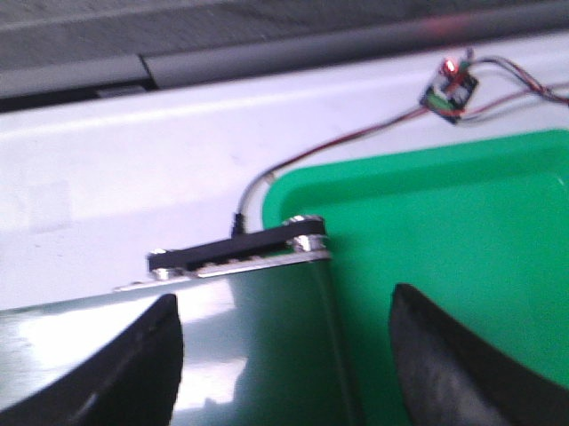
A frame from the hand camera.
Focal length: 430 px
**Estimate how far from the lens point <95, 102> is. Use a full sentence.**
From the viewpoint of this photo, point <95, 102> is 37.0 centimeters away.

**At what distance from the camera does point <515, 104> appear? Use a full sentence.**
Point <515, 104> sits 36.5 centimeters from the camera.

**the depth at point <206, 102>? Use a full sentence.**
In this image, the depth of point <206, 102> is roughly 37.1 centimeters.

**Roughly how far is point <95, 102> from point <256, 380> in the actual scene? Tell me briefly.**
Straight-line distance, point <95, 102> to point <256, 380>: 27.0 centimeters.

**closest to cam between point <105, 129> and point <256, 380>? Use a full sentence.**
Of point <105, 129> and point <256, 380>, the lower depth value goes to point <256, 380>.

